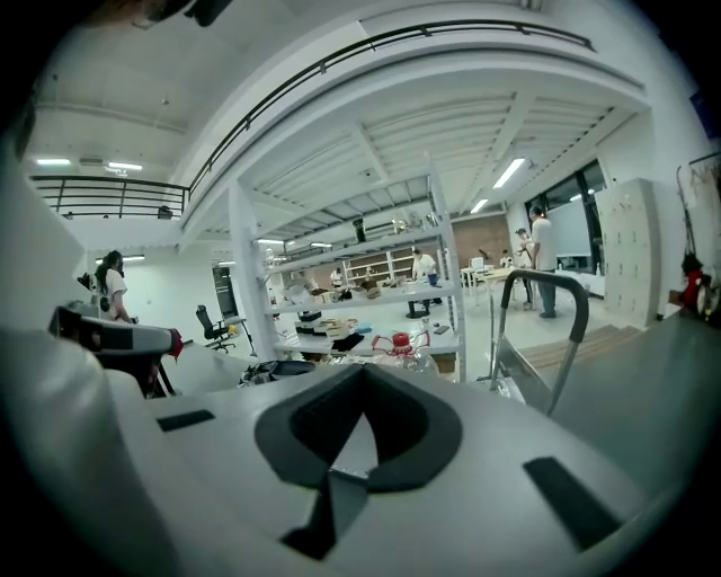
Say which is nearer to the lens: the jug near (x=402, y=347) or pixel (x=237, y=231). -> the jug near (x=402, y=347)
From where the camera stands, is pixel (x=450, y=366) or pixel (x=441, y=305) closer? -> pixel (x=450, y=366)
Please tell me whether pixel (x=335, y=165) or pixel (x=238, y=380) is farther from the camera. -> pixel (x=335, y=165)
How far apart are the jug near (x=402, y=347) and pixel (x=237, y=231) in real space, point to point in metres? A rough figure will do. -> 2.1 m
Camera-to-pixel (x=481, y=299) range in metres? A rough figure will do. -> 3.8 m
